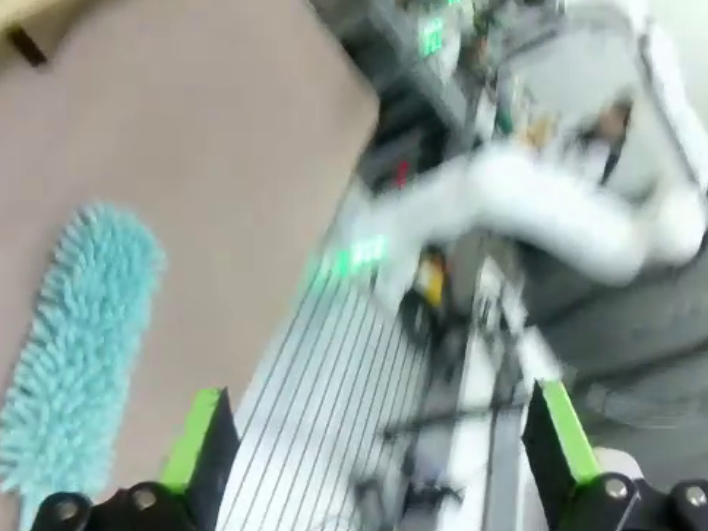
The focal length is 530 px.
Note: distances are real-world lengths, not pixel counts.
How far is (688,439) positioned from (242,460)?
2621 millimetres

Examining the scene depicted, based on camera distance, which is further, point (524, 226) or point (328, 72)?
point (328, 72)

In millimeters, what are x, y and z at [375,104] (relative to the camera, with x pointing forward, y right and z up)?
(1088, 44, 340)

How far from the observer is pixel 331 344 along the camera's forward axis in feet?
3.204

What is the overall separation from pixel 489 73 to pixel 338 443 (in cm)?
189.1

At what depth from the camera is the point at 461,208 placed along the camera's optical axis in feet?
3.206

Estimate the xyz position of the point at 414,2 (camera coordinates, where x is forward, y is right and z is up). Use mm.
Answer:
(1872, 228, 1017)

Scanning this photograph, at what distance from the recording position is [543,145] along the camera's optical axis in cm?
214.8

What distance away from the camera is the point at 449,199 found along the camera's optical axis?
98.0cm

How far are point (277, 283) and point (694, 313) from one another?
3017 mm

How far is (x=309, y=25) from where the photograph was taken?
97.3 centimetres

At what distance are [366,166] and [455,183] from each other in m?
1.442

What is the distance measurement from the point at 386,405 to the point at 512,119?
153.1 cm

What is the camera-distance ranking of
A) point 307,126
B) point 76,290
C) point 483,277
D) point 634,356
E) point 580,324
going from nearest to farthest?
point 76,290 < point 307,126 < point 483,277 < point 634,356 < point 580,324

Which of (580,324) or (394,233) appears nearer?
(394,233)

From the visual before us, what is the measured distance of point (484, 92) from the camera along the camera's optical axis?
2.152 meters

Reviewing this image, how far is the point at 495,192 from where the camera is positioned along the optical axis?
895 mm

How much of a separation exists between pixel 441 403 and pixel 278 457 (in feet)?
1.508

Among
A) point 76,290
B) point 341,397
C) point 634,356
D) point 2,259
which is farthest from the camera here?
point 634,356

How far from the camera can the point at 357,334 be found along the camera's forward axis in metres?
1.049

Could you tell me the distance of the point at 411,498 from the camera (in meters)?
0.975

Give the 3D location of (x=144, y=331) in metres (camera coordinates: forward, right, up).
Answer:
(0.527, -0.221, -0.069)
